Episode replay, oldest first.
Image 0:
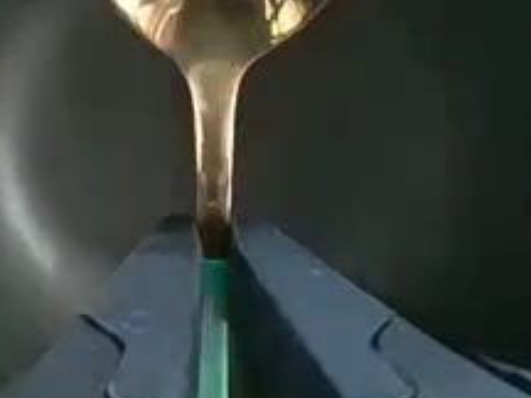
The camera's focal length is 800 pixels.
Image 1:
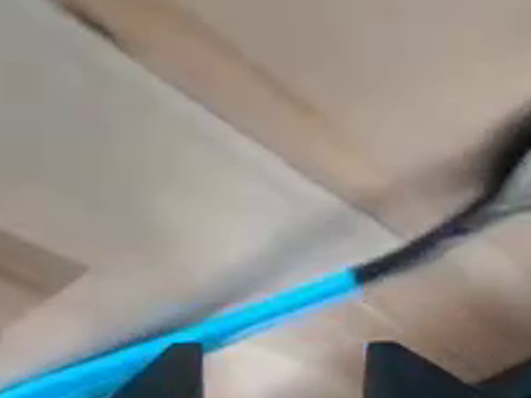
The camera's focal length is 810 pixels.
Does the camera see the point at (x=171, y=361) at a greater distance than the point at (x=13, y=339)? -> nope
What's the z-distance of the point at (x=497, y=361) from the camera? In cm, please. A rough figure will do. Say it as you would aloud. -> fifteen centimetres
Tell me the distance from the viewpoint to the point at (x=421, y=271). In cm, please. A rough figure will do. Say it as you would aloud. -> twelve centimetres
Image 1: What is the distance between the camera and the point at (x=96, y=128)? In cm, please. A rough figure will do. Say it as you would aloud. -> nine centimetres
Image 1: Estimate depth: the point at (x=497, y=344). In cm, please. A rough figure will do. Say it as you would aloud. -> fourteen centimetres
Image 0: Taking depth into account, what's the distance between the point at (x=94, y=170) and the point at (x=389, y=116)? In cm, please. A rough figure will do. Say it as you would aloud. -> six centimetres
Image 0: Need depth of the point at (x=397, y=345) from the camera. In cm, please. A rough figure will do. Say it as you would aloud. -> seven centimetres
